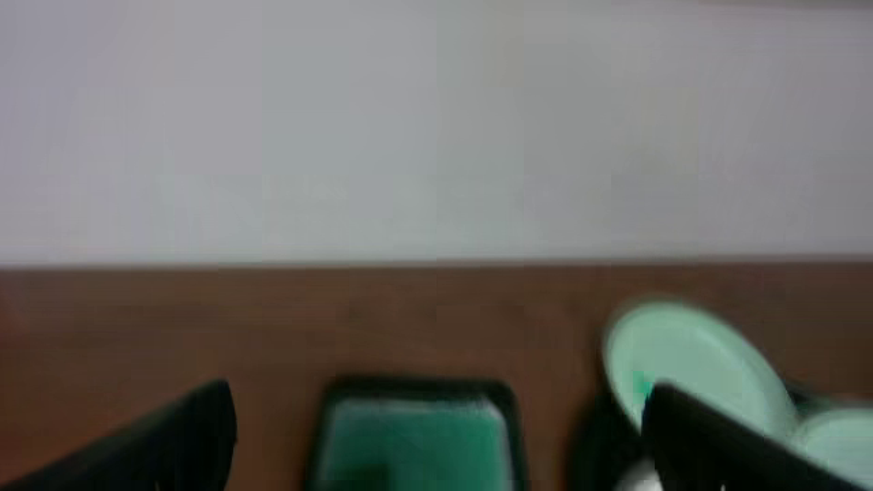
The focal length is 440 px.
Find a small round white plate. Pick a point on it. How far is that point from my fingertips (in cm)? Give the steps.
Where the fingertips would meet: pixel (435, 402), depth ≈ 9.5 cm
Small round white plate: pixel (674, 345), depth ≈ 49.5 cm
Forward = object depth - fingertip depth = 49.5 - 9.5 = 40.0 cm
Right of the fingertips ≈ 26.4 cm
Down from the fingertips ≈ 7.8 cm
Distance = sqrt(forward^2 + right^2 + down^2) = sqrt(40.0^2 + 26.4^2 + 7.8^2) = 48.6 cm
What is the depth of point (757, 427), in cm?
42.9
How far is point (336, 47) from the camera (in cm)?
45.3
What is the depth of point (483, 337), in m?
0.534
